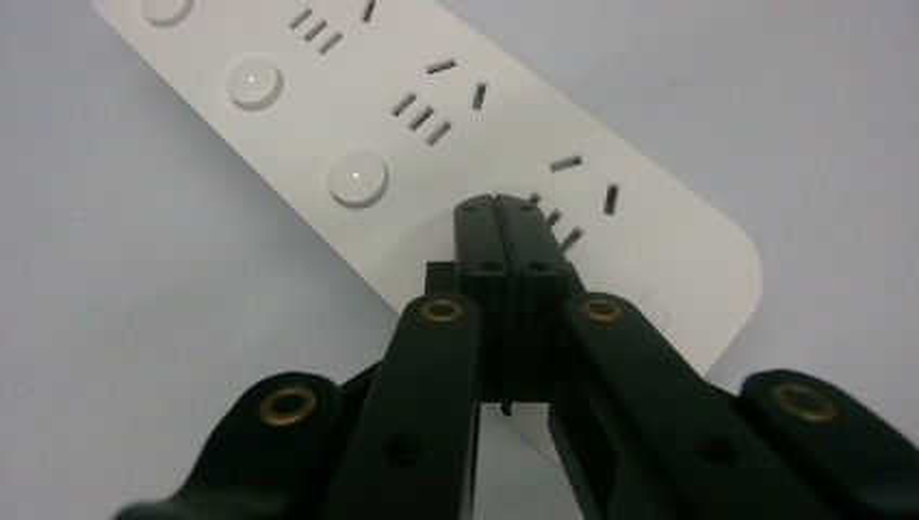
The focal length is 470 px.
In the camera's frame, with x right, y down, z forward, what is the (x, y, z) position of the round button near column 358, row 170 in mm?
-26, -23, 120

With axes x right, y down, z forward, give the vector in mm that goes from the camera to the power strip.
-22, -40, 126

